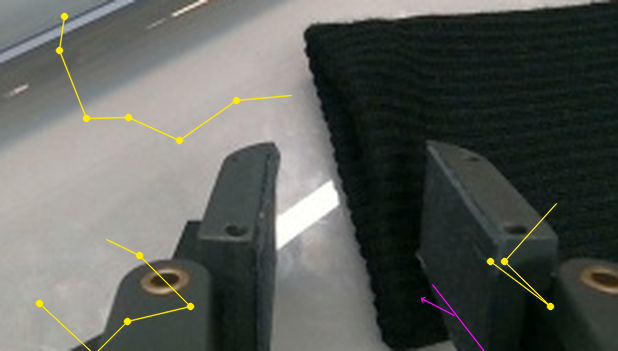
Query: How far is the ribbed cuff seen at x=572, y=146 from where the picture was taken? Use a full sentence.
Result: The distance from the camera to the ribbed cuff seen at x=572, y=146 is 11.5 cm.
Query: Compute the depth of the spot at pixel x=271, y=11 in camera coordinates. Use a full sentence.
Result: The camera depth at the spot at pixel x=271, y=11 is 14.7 cm.
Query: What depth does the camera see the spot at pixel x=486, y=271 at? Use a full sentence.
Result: The z-distance from the camera to the spot at pixel x=486, y=271 is 7.0 cm.
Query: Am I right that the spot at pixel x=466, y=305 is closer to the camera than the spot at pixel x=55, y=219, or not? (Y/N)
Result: Y.
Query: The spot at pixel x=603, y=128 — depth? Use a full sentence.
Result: Measured from the camera, the spot at pixel x=603, y=128 is 11.9 cm away.
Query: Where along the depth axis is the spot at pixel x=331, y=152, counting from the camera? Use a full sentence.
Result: The spot at pixel x=331, y=152 is at a depth of 13.0 cm.
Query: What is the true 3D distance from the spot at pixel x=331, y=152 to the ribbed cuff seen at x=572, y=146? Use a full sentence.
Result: The straight-line distance between the spot at pixel x=331, y=152 and the ribbed cuff seen at x=572, y=146 is 5.1 cm.
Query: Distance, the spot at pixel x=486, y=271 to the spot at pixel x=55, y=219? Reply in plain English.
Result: Straight-line distance, the spot at pixel x=486, y=271 to the spot at pixel x=55, y=219: 9.0 cm.
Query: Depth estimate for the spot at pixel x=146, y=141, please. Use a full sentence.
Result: The camera sees the spot at pixel x=146, y=141 at a depth of 12.8 cm.
